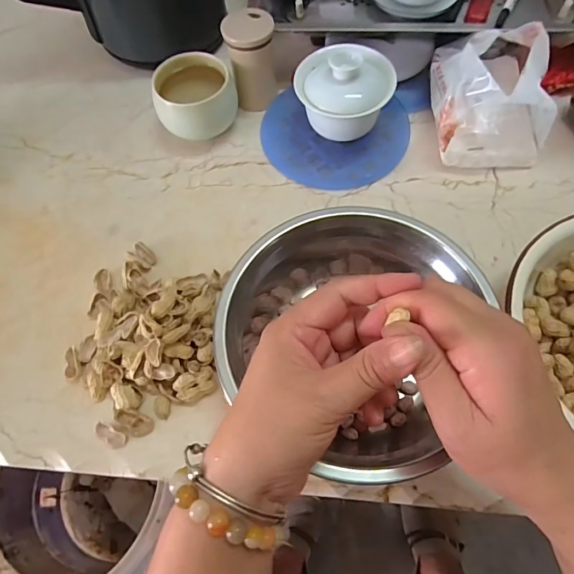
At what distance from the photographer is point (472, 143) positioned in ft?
1.316

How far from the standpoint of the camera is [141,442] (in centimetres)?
32.4

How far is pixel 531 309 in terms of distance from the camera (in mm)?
330

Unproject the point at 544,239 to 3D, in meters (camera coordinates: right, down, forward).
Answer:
(0.191, -0.035, 0.314)

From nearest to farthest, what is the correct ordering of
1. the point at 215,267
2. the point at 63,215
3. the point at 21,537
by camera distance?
the point at 215,267 → the point at 63,215 → the point at 21,537

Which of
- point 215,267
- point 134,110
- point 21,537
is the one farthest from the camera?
point 21,537

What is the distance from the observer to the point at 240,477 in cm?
19.4

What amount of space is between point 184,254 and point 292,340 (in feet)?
0.699

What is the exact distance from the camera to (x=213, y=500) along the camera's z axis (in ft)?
0.641

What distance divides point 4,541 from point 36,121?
531 millimetres

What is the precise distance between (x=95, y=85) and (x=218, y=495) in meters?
0.510

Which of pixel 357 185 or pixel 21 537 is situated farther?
pixel 21 537

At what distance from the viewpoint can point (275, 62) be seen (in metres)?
0.526

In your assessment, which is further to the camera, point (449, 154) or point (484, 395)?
point (449, 154)

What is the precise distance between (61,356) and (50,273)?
90 mm

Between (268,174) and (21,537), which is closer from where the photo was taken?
(268,174)

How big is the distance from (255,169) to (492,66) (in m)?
0.286

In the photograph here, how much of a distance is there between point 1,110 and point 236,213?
0.321 m

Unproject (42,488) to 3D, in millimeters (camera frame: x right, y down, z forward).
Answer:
(-384, 316, 666)

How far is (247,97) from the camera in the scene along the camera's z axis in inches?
17.97

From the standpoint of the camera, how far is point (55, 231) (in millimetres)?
418

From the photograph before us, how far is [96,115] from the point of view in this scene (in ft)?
1.592

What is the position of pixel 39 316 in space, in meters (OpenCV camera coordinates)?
(-0.218, 0.026, 0.374)
